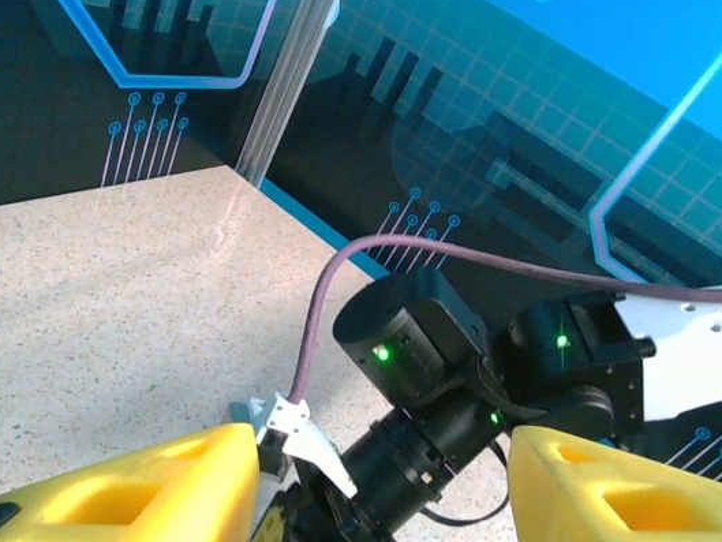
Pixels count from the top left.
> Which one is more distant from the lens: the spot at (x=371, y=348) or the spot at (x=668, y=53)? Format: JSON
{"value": "spot at (x=668, y=53)"}
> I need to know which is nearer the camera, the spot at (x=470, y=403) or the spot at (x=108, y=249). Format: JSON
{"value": "spot at (x=470, y=403)"}
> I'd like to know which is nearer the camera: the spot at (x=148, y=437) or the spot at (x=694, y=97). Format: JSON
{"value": "spot at (x=148, y=437)"}
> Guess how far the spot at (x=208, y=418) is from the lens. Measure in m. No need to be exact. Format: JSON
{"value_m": 0.49}
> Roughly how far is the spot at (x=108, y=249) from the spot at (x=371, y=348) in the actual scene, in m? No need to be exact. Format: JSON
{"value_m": 0.44}
